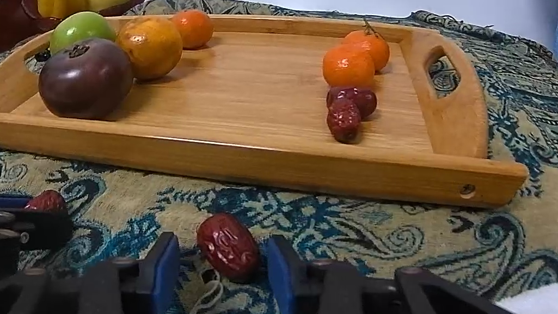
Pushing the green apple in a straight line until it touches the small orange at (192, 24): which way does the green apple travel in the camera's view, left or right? Right
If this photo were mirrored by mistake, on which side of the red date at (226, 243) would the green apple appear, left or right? Right
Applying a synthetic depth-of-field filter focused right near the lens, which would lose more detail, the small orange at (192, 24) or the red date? The small orange
